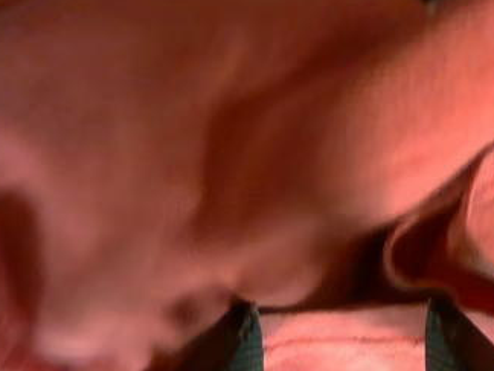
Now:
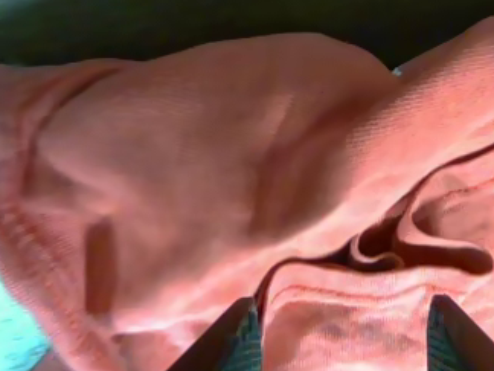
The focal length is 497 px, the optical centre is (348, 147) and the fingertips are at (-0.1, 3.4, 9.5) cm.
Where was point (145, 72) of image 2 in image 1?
[56, 2]
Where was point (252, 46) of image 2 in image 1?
out of view
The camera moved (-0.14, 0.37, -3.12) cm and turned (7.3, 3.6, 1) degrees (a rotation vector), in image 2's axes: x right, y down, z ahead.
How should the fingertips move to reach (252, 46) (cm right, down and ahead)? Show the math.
Match in image 1: out of view, so can't triangulate
Depth ≈ 11.1 cm
Right of the camera = (x - centre x) * depth / focal length = (252 - 348) * 11.1 / 497 = -2.1 cm
Down from the camera = (y - centre y) * depth / focal length = (46 - 147) * 11.1 / 497 = -2.3 cm
Offset = (right, down, depth) - fingertips = (-2.1, -2.3, 11.1) - (-0.1, 3.4, 9.5) = (-2.0, -5.7, 1.6) cm
Would the fingertips close on that exact spot? no
